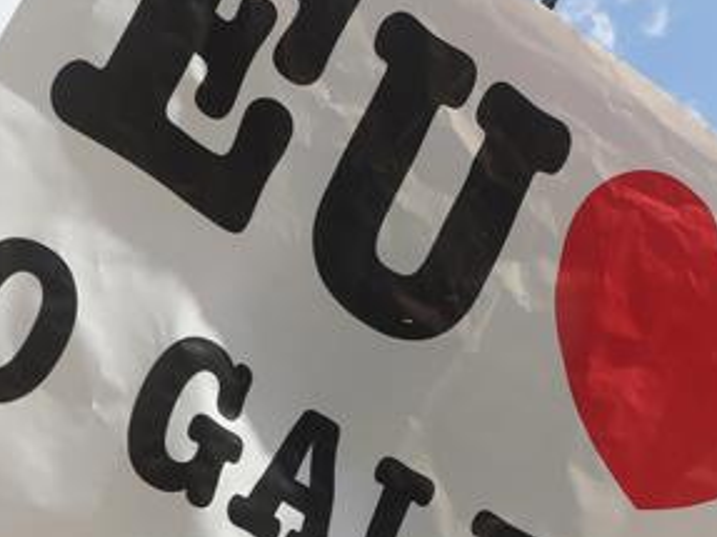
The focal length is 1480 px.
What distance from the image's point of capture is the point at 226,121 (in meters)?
2.33

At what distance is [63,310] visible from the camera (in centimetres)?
215

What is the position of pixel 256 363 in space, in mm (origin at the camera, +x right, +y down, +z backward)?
(-150, 143, -2258)

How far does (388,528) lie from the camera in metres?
2.28

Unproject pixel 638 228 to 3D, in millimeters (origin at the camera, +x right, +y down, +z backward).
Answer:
(505, -74, -2653)

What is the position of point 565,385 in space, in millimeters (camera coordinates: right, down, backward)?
(350, 199, -2486)

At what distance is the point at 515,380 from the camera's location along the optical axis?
8.05ft

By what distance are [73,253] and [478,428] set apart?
0.69 metres

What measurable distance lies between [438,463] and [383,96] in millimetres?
615

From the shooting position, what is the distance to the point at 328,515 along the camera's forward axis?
224 cm

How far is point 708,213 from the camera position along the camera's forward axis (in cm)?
275

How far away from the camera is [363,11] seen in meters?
2.50

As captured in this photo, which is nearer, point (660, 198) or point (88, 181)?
point (88, 181)

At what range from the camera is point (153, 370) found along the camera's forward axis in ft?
7.15

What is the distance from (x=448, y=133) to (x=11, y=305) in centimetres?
79

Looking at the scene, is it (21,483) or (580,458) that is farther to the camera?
(580,458)

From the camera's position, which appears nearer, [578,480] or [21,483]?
[21,483]

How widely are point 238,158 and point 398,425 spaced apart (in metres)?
0.48

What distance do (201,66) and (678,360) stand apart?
3.22 feet

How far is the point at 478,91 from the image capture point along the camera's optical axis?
8.46ft

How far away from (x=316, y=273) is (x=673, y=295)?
708 millimetres
